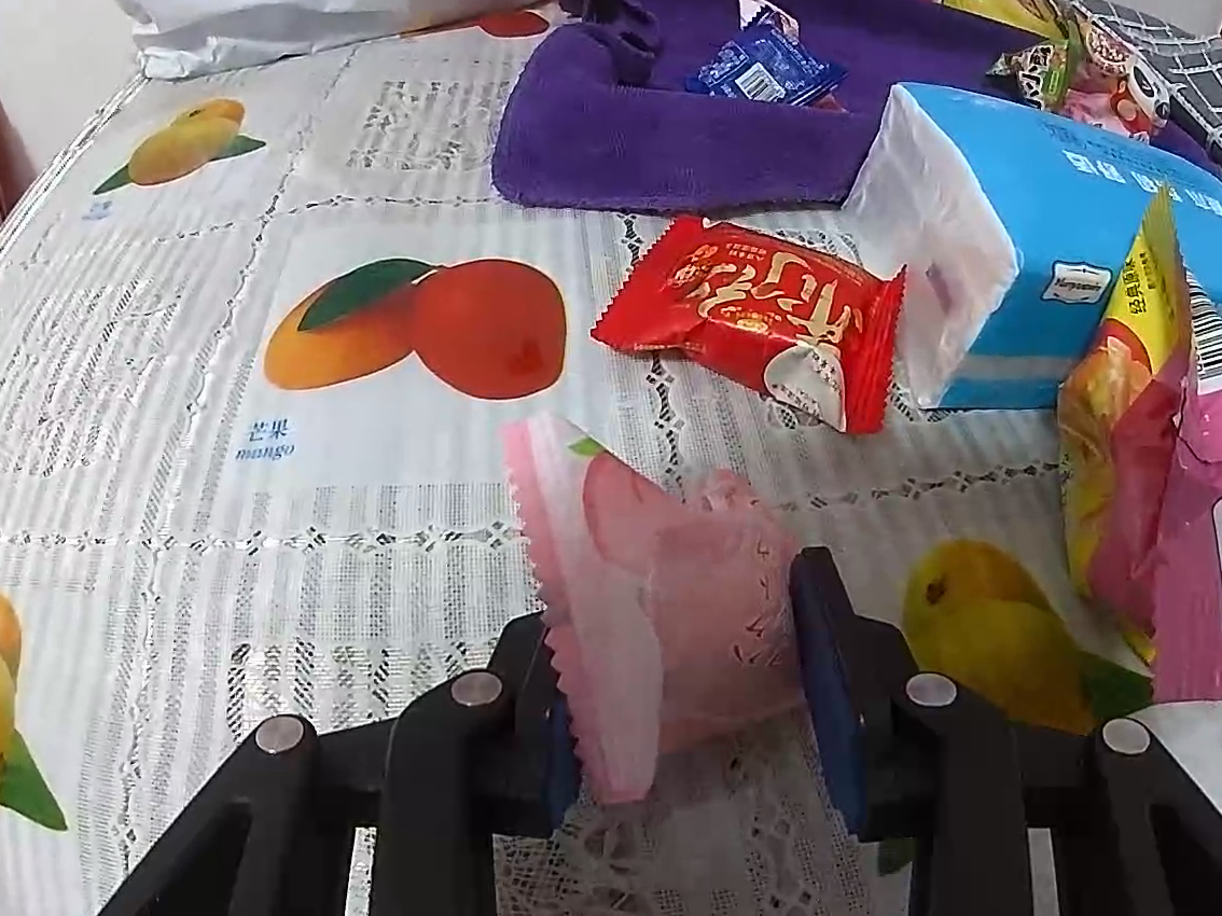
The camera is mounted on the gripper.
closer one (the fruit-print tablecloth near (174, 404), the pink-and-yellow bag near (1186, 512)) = The pink-and-yellow bag
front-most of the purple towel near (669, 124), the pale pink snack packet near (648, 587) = The pale pink snack packet
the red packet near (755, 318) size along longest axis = 7.0cm
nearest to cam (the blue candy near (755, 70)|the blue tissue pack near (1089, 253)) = The blue tissue pack
